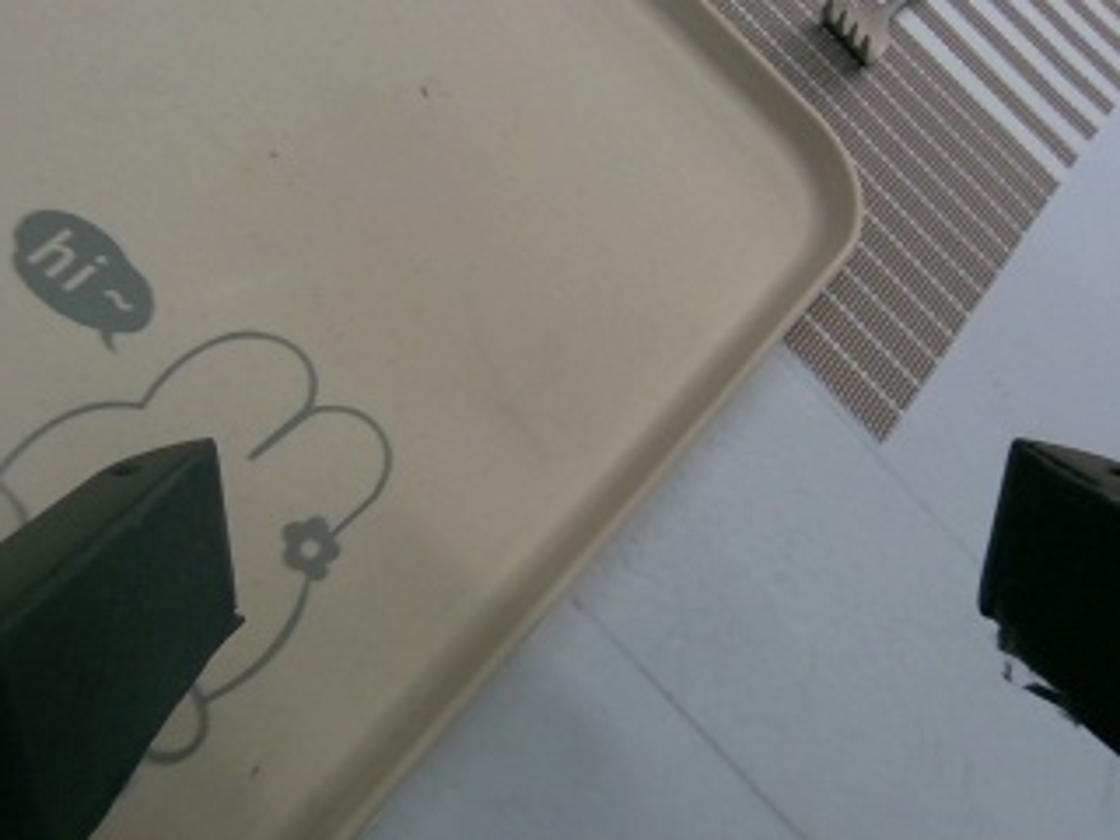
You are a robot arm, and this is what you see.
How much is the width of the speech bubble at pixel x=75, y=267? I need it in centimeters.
1.7cm.
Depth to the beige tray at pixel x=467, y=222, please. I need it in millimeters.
184mm.
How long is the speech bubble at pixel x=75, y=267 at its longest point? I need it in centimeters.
3.2cm.
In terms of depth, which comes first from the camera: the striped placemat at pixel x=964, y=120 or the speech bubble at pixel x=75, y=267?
The speech bubble.
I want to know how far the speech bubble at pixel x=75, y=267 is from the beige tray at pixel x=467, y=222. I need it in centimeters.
8.5cm.
